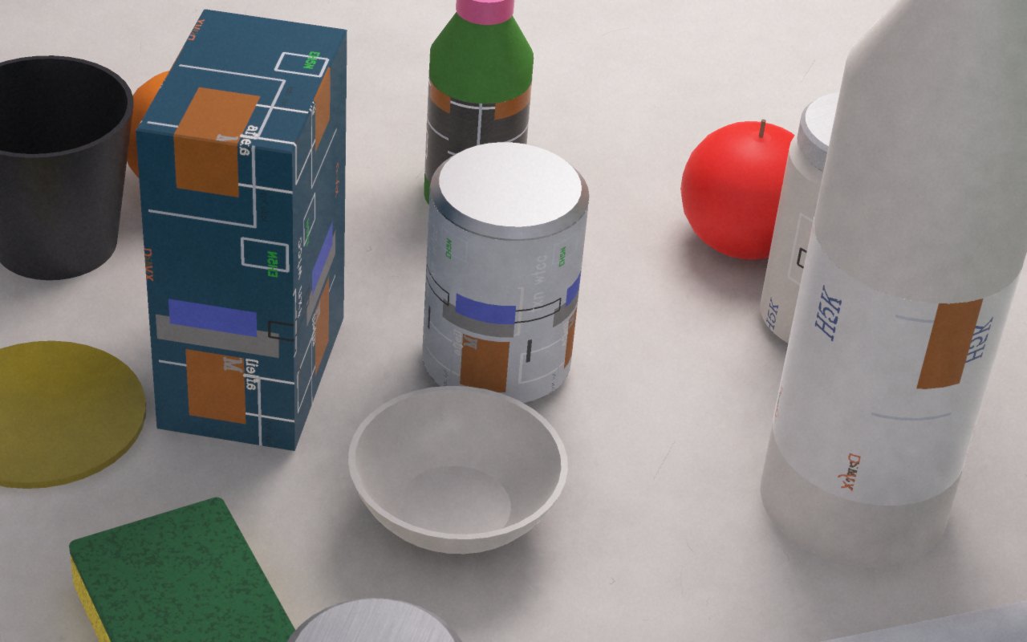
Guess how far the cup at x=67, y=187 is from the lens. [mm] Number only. 961
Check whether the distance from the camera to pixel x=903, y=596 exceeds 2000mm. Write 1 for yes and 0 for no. 0
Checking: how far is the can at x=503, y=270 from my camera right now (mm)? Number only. 895
